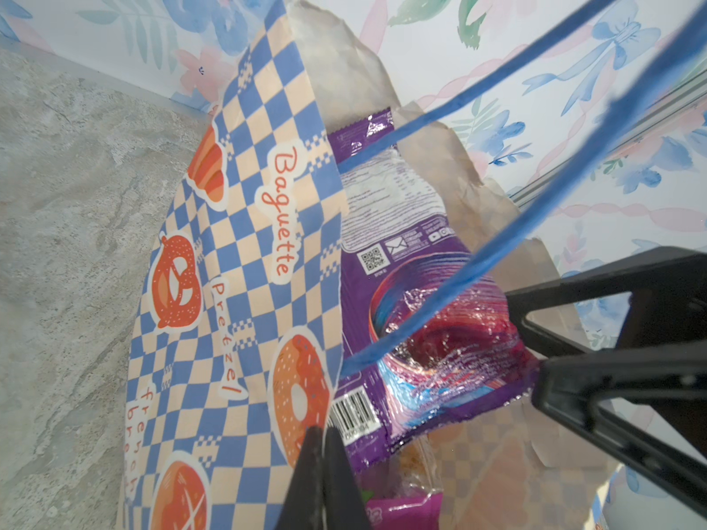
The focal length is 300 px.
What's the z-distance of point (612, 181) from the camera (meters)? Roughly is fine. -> 0.74 meters.
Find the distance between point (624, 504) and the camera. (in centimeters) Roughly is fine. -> 65 centimeters or so.
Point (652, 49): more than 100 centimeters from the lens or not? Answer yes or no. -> no
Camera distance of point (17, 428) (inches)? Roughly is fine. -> It's about 8 inches away.
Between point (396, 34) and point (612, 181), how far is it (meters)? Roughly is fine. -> Just about 0.62 meters.
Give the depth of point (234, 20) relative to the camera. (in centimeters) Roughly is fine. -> Estimated at 36 centimeters.
